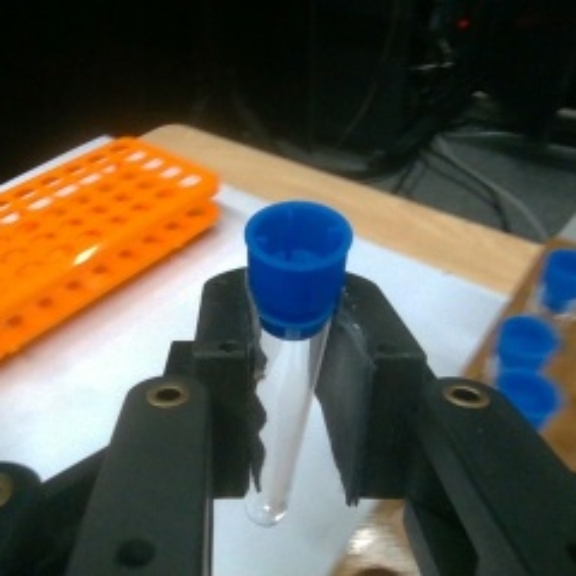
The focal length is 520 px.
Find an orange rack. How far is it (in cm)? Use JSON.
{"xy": [13, 262], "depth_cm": 33.4}
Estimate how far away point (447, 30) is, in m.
1.756
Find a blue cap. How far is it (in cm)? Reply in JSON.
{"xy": [296, 231], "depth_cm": 7.4}
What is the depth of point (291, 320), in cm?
7.1
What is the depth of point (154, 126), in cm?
150.1
